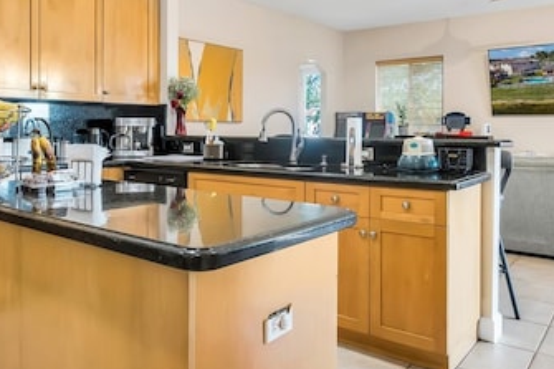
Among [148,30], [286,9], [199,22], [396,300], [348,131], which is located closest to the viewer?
[396,300]

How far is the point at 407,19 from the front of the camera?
7814mm

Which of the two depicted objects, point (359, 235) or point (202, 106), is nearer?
point (359, 235)

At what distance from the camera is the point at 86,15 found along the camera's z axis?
144 inches

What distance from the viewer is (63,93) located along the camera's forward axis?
11.7 feet

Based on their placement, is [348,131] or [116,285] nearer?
[116,285]

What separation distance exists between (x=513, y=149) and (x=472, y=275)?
5.37 m

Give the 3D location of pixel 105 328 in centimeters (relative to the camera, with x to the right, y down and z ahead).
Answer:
(-41, 34, 121)

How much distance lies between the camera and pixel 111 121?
13.8 feet

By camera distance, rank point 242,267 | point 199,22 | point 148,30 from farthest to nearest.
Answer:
point 199,22
point 148,30
point 242,267

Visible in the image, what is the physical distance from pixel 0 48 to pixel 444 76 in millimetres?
6484

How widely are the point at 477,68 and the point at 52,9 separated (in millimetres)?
6214

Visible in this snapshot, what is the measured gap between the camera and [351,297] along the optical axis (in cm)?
268

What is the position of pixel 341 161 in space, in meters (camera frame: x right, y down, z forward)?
(0.41, -0.16, 3.32)

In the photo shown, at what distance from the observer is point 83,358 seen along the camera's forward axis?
50.1 inches

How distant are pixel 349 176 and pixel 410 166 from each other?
46 cm

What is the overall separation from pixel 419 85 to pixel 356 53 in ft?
4.02

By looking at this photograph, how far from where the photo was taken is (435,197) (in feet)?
7.74

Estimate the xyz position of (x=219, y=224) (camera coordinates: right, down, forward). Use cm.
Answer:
(-15, 10, 128)

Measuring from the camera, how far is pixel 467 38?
765 centimetres

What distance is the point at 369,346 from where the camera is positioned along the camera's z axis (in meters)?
2.74

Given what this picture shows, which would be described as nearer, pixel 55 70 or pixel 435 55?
pixel 55 70

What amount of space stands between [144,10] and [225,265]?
3568mm
